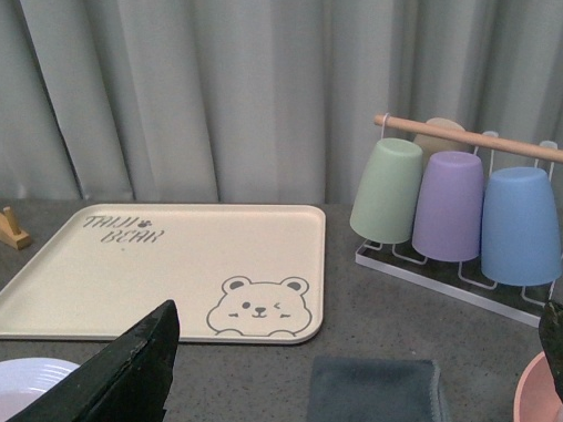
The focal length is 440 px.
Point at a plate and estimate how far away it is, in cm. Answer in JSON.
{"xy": [239, 268], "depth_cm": 56.7}
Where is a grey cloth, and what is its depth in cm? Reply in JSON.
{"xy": [377, 412], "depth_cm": 37.6}
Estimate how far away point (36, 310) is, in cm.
50.6
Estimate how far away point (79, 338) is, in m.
0.46
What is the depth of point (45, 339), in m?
0.47
